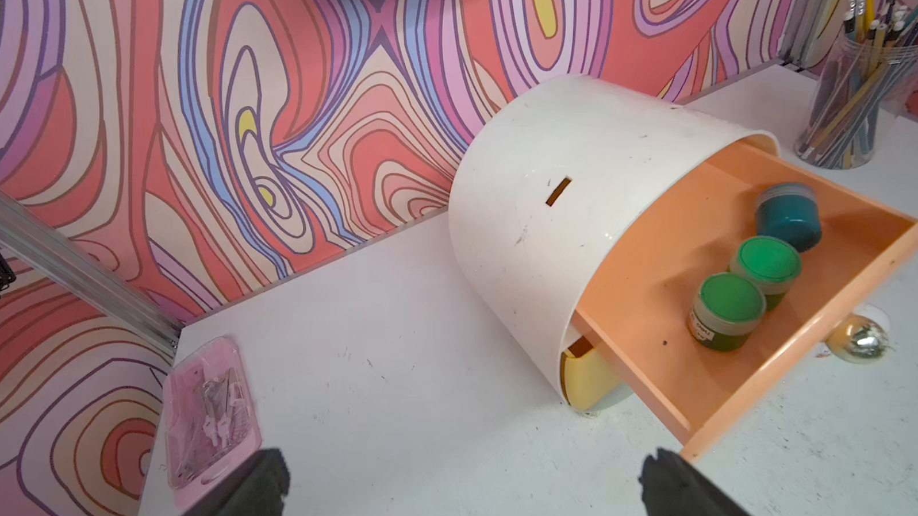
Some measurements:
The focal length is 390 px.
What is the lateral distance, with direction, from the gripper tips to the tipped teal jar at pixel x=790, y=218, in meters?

0.220 to the right

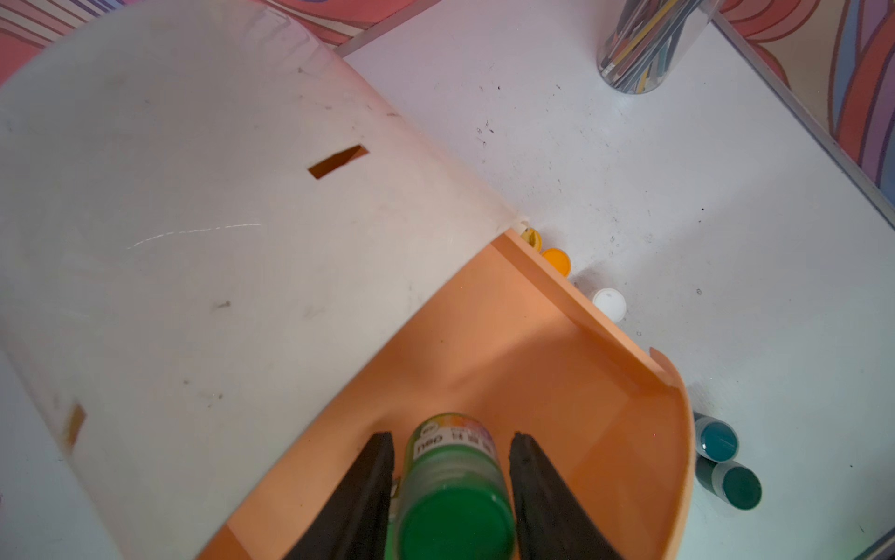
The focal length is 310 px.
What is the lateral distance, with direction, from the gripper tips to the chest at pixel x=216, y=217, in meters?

0.076 to the left

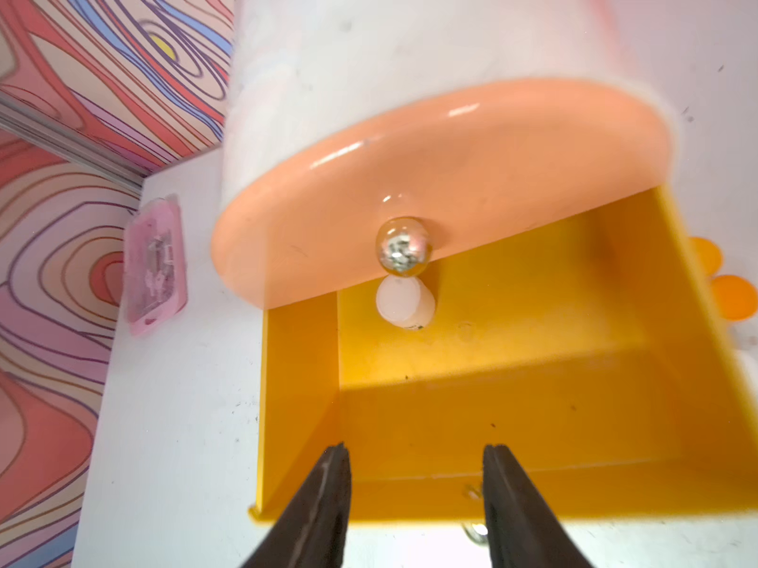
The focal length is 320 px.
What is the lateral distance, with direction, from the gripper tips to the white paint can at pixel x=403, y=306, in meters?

0.014 to the left

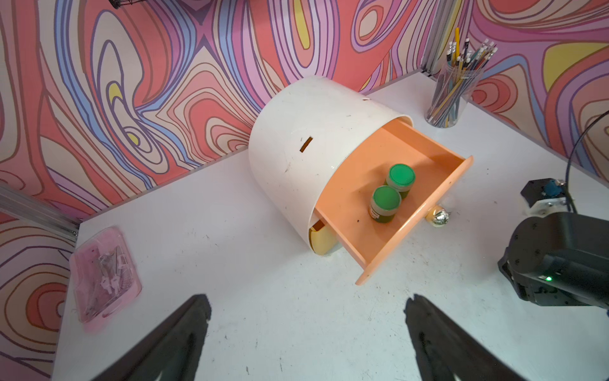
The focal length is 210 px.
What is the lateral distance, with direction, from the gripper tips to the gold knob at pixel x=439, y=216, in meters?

0.148 to the right

